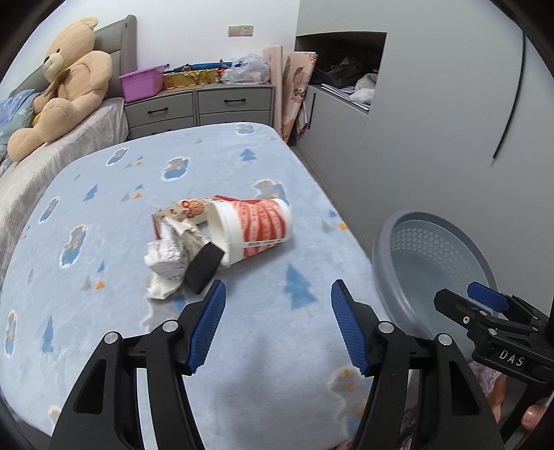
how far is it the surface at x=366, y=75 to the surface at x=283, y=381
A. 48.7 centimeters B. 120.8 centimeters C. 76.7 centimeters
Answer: B. 120.8 centimeters
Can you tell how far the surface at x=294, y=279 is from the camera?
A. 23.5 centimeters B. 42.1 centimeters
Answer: A. 23.5 centimeters
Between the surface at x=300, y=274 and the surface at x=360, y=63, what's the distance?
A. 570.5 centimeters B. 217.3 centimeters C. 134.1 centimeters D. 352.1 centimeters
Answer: C. 134.1 centimeters
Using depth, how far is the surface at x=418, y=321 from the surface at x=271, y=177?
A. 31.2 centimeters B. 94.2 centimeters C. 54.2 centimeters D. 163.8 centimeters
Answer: A. 31.2 centimeters
